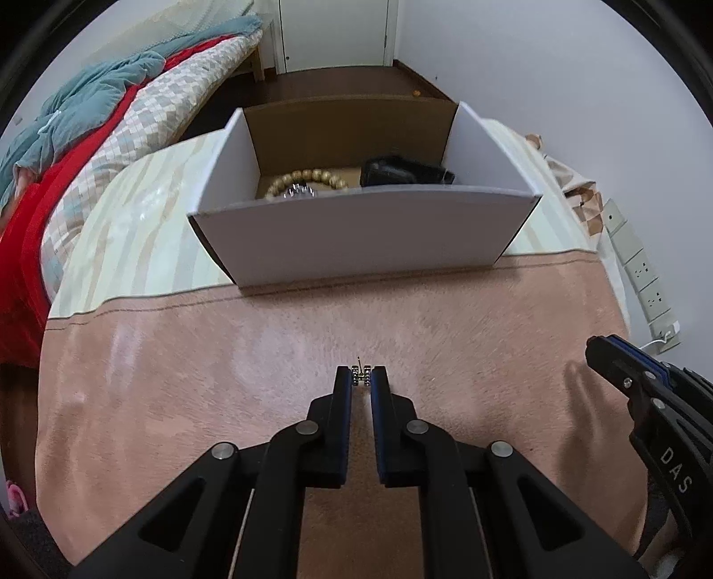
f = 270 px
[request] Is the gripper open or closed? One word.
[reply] Closed
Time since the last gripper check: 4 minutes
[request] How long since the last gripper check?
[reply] The last gripper check was 4 minutes ago.
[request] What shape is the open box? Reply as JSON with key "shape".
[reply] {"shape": "rectangular"}
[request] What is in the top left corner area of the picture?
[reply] A bed with bedding
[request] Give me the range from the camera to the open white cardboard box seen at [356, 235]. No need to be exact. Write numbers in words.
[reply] fourteen centimetres
